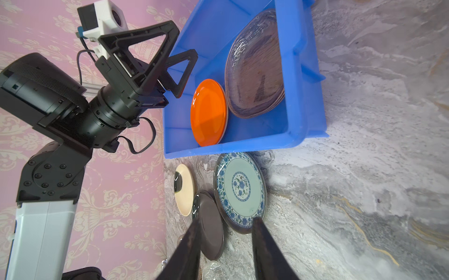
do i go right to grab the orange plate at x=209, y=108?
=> no
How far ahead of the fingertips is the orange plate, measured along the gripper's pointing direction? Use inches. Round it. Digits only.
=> 12
